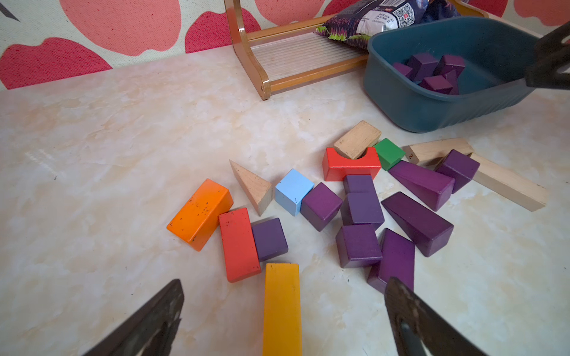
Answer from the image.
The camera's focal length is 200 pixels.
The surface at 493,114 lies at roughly 301 millimeters from the camera.
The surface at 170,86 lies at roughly 353 millimeters from the camera.
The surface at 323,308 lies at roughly 172 millimeters from the camera.
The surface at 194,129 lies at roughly 293 millimeters from the camera.
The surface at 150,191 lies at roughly 238 millimeters from the camera.
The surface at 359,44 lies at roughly 370 millimeters from the camera.
